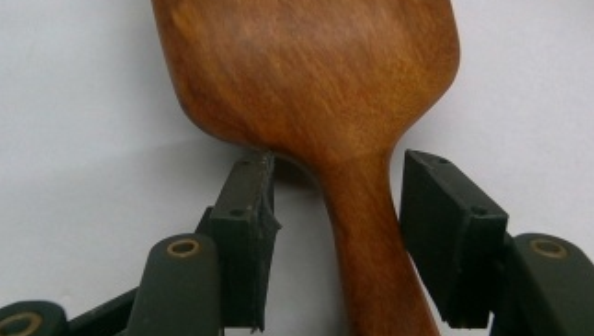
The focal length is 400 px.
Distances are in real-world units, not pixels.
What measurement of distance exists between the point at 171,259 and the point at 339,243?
4.0 centimetres

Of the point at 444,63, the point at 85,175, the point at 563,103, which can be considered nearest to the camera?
the point at 444,63

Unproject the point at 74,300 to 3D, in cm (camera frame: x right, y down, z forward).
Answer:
(-6.5, 3.9, 11.5)

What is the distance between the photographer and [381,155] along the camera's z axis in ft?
0.305

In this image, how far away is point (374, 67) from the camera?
9.3 centimetres

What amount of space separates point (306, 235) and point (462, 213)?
6.1cm

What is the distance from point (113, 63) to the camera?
0.457 ft

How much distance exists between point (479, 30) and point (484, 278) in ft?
0.383

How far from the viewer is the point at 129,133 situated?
132mm

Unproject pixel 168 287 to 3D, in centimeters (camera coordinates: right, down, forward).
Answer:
(-1.9, 1.8, 6.0)

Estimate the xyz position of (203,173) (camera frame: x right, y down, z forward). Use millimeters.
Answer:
(-30, 2, 130)

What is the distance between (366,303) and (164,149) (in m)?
0.082

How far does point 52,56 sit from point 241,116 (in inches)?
3.55

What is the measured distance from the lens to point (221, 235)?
71 mm

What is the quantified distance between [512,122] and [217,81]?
0.362 feet

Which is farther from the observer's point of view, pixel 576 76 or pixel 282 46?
pixel 576 76

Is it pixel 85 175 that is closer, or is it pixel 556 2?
pixel 85 175

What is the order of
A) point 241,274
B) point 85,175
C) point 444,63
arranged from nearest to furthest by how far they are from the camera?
point 241,274 < point 444,63 < point 85,175

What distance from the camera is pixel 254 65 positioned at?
91mm

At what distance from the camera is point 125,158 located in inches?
5.09

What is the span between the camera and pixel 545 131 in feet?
0.476

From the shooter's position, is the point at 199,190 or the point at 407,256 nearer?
the point at 407,256

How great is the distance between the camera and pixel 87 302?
11.5 centimetres
